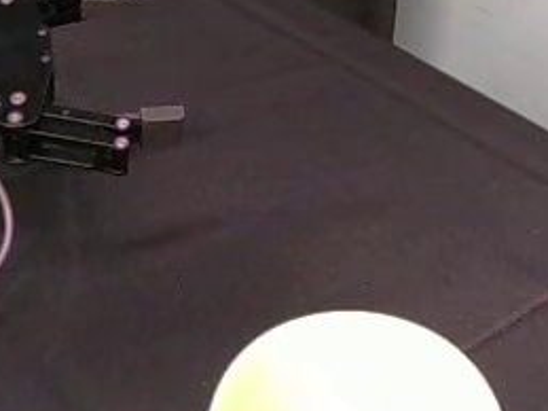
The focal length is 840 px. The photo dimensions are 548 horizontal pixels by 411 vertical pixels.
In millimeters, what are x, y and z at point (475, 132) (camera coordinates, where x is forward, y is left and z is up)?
(539, -131, 48)

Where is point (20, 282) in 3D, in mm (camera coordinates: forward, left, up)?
(416, 126, -38)

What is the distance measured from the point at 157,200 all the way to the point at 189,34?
218 millimetres

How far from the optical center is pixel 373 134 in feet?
1.762

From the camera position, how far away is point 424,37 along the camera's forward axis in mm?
1006

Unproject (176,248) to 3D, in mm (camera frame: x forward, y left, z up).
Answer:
(440, 51, -23)

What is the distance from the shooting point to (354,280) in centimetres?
42.1

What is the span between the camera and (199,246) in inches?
17.39

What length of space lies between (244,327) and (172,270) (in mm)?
55

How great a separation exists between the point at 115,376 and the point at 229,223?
0.120 metres

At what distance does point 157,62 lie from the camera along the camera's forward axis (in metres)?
0.612

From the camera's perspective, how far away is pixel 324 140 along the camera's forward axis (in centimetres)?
52.9

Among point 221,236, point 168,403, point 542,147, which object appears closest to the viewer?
point 168,403

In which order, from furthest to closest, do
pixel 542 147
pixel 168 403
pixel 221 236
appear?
pixel 542 147 > pixel 221 236 > pixel 168 403

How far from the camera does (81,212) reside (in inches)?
18.28

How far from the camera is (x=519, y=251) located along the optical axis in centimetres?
44.2

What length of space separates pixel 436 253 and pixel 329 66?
217 millimetres

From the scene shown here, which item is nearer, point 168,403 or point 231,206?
point 168,403

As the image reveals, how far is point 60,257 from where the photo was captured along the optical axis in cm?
43.4

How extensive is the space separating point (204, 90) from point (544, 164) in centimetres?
23.3

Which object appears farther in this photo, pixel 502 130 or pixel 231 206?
pixel 502 130

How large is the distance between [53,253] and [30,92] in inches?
4.82

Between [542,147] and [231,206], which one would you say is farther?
[542,147]
